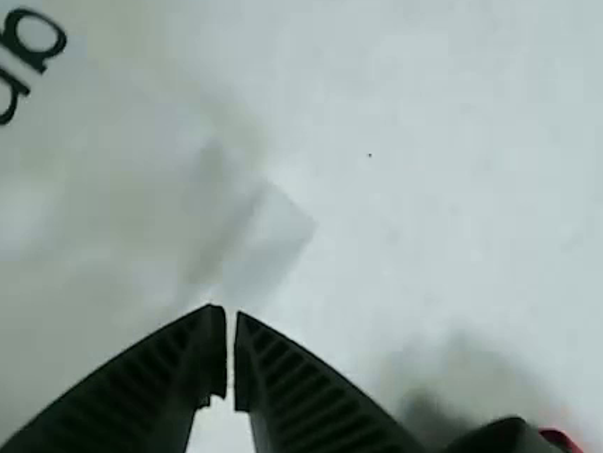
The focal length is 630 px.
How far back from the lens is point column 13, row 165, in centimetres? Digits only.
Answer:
16.2
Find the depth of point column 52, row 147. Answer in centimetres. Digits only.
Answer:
16.4
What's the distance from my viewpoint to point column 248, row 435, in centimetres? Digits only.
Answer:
18.7
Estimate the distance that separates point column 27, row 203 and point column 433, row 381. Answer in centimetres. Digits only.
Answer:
13.1
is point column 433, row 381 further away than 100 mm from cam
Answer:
Yes.
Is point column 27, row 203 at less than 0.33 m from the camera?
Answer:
Yes.
